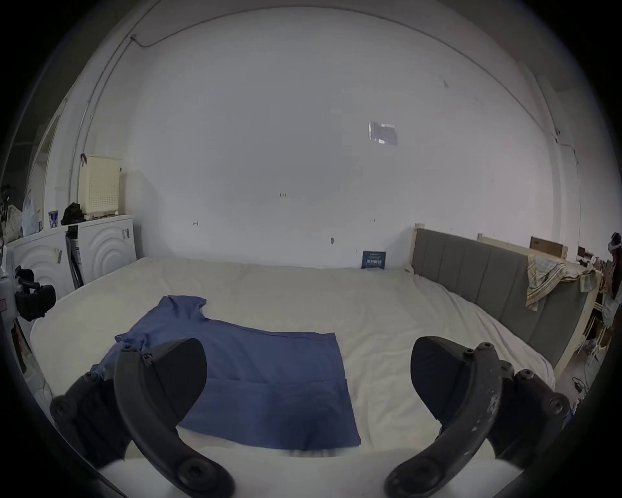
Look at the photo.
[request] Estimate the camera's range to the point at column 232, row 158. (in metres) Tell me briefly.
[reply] The depth is 1.080m.
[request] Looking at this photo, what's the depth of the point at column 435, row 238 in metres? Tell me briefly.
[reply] It's about 0.920m away.
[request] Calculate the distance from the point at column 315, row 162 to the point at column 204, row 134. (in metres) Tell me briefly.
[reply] Approximately 0.859m.
